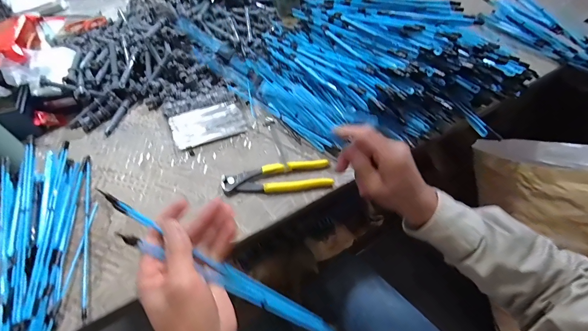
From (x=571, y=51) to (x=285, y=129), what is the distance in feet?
2.025

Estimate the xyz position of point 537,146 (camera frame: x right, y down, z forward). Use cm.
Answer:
(57.0, -4.4, 66.0)

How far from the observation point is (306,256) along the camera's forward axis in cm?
94.2

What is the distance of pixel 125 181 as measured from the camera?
439mm

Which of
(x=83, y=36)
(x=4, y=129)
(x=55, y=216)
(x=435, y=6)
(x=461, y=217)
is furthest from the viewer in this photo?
(x=83, y=36)

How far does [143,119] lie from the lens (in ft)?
1.694

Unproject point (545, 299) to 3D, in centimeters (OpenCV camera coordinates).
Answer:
(26.5, 14.0, 29.6)

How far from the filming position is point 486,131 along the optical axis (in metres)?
0.488

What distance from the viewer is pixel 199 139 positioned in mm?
487

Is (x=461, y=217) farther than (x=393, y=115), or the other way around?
(x=393, y=115)

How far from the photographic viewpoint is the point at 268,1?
739mm

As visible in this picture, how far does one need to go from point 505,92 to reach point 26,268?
0.764 m

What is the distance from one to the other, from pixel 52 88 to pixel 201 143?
10.49 inches

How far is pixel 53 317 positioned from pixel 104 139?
0.282m

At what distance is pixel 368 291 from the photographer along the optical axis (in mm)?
523

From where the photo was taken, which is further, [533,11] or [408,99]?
[533,11]

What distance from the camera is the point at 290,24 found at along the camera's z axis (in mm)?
694

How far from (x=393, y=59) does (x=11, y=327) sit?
58.7 cm

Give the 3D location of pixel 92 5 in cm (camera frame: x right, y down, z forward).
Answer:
(-54.1, -43.0, 75.8)

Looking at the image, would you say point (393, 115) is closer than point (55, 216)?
No

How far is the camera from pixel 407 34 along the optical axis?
0.461 meters

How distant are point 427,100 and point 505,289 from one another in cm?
29.6

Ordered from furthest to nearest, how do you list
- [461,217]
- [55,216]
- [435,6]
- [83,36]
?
[83,36]
[435,6]
[55,216]
[461,217]
